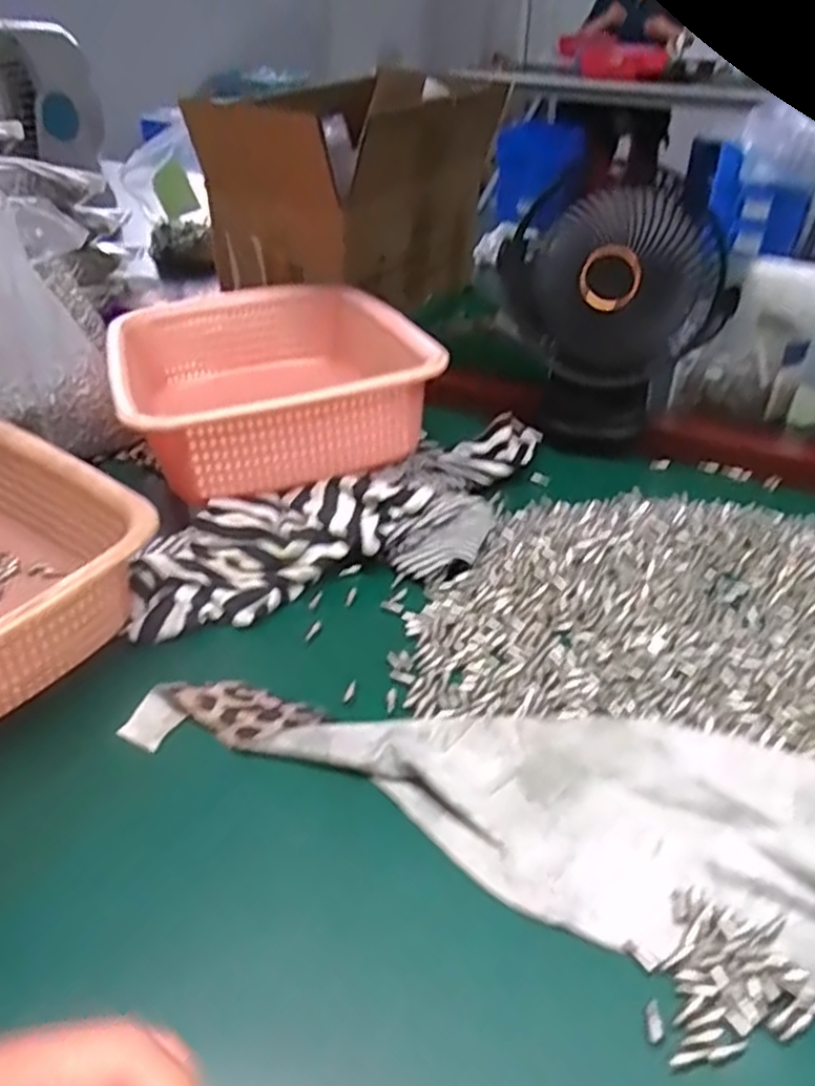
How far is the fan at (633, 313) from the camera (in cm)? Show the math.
Endpoints: (617, 185), (619, 451)
Physical size: about 20.3 cm
Size in the image = sqrt((619 - 617)^2 + (451 - 185)^2) = 266 px
Focal length: about 790 px
Distance from the camera = focal length * physical size / size in the image = 790 * 20.3 / 266 = 60.3 cm
